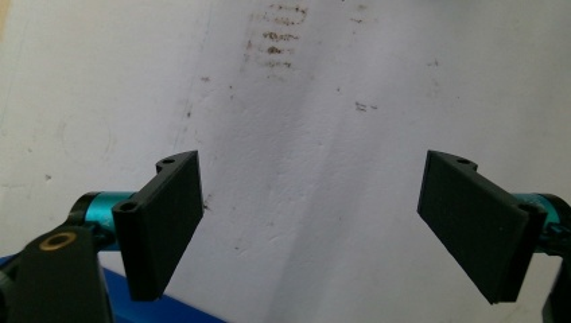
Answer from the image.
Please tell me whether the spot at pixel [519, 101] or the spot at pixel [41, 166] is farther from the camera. the spot at pixel [41, 166]
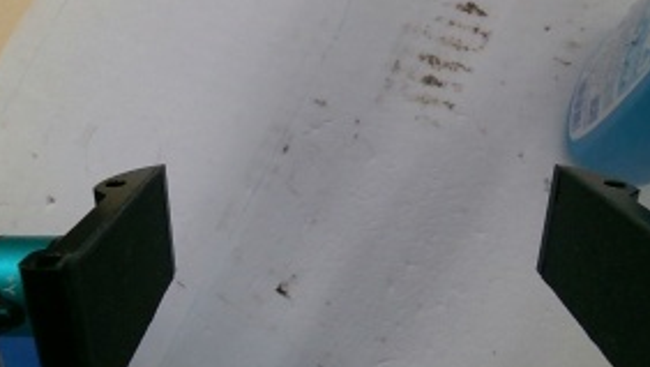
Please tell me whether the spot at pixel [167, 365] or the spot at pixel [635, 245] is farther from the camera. the spot at pixel [167, 365]
